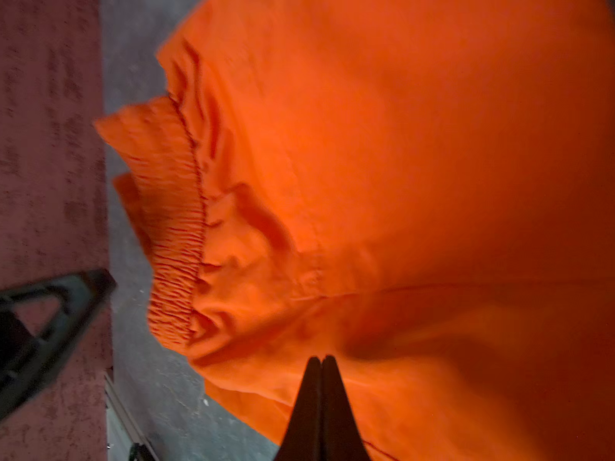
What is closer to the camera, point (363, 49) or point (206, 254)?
point (363, 49)

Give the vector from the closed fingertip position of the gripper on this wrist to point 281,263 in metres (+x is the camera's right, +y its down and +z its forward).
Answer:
(-0.017, -0.031, 0.050)

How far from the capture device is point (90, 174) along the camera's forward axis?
0.501 m

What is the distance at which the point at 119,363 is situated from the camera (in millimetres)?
480

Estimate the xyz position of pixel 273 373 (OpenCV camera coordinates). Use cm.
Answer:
(-1.7, 6.8, 13.5)

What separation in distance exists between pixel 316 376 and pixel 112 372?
0.666 meters

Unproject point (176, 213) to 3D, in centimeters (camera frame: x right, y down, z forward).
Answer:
(-9.2, -1.1, 18.7)

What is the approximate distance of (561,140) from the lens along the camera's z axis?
0.079m

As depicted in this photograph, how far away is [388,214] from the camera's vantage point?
0.368ft

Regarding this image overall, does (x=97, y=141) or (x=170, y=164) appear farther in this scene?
(x=97, y=141)

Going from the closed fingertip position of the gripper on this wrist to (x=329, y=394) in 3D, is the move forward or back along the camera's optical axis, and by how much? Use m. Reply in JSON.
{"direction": "back", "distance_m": 0.021}

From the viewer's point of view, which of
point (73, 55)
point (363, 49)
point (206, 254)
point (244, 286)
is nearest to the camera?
point (363, 49)

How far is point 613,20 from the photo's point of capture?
2.80 inches

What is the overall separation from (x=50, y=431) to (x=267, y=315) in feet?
2.157

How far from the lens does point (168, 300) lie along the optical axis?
0.603ft

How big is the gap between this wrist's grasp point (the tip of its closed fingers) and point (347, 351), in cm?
2.6

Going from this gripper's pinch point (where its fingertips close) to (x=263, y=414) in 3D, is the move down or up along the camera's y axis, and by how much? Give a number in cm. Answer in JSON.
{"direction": "down", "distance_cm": 6.5}

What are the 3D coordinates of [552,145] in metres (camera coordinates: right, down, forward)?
(0.080, -0.026, 0.081)

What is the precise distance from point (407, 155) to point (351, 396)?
104 mm

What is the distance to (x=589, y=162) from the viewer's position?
77 mm

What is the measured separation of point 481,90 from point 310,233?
0.090 metres

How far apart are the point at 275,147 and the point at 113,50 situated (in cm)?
43.0

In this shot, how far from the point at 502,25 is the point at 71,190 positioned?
634mm

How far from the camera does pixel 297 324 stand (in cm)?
13.5

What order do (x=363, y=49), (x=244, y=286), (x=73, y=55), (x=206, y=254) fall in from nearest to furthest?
(x=363, y=49)
(x=244, y=286)
(x=206, y=254)
(x=73, y=55)

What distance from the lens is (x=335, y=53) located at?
0.354 ft

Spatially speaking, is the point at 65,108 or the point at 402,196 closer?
the point at 402,196
